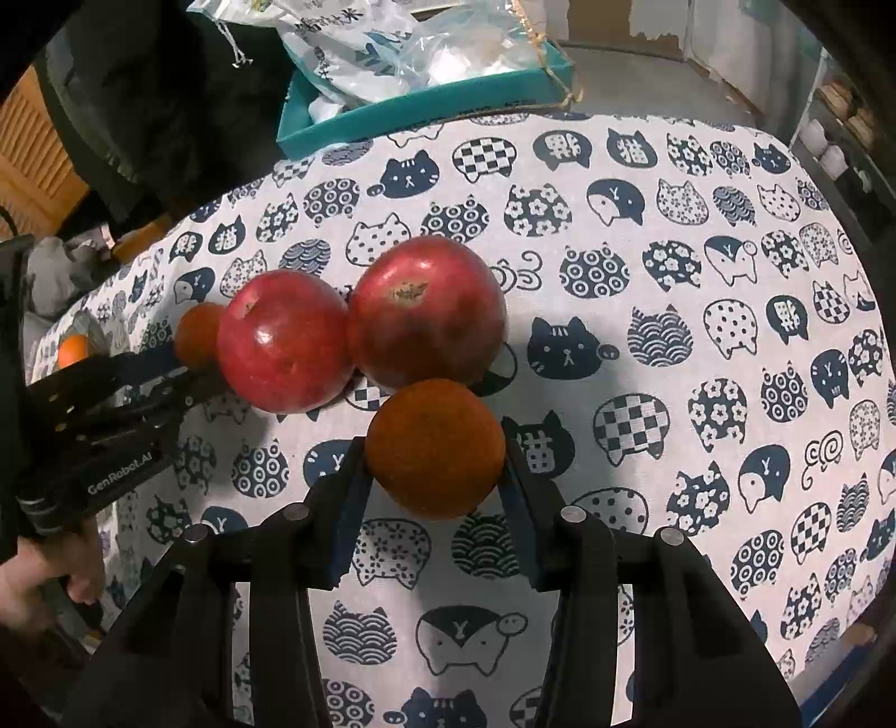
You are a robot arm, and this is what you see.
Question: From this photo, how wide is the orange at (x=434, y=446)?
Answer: 4.3cm

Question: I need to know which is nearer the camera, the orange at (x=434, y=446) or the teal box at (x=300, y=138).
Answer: The orange

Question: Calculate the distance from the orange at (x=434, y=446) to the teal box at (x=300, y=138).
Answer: 37.6cm

